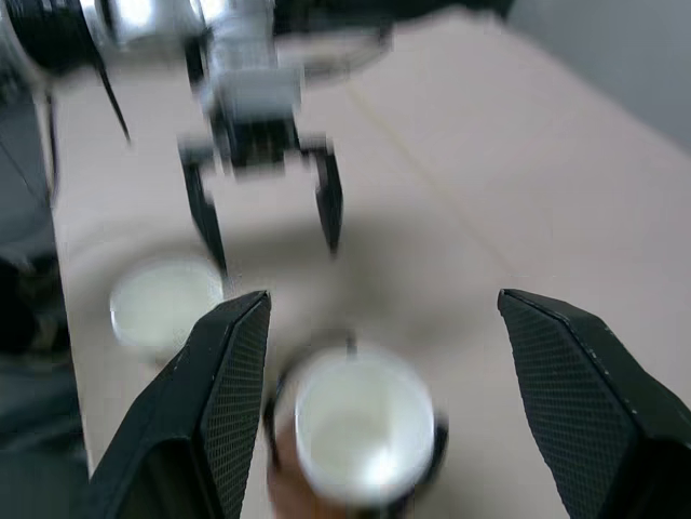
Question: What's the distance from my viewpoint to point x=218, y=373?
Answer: 6.7 cm

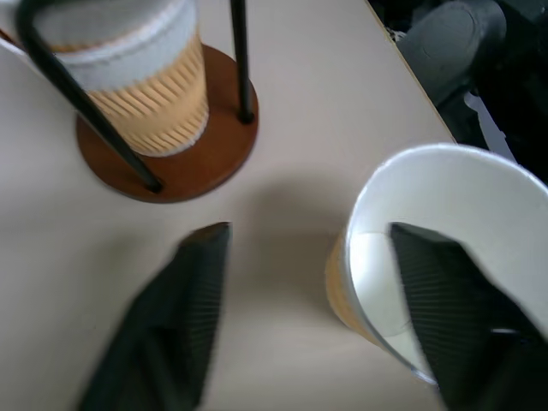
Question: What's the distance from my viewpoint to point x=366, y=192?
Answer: 10.6 cm

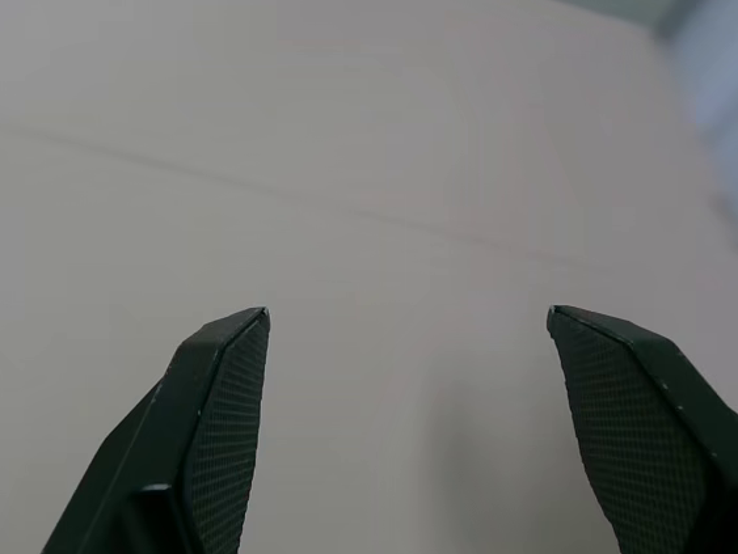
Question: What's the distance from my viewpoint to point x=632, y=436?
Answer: 7.4 cm

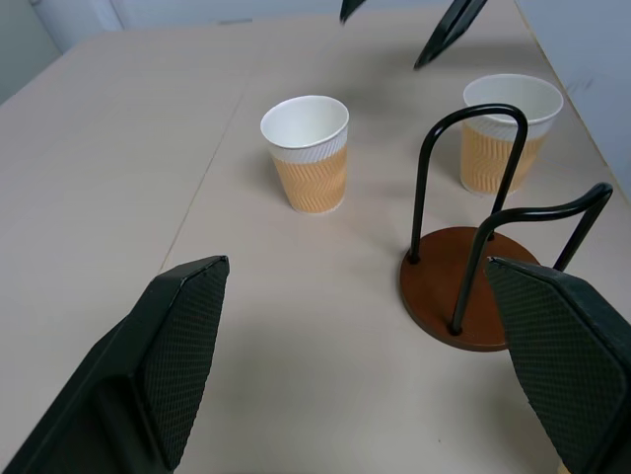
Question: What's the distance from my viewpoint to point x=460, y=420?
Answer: 23.0 cm

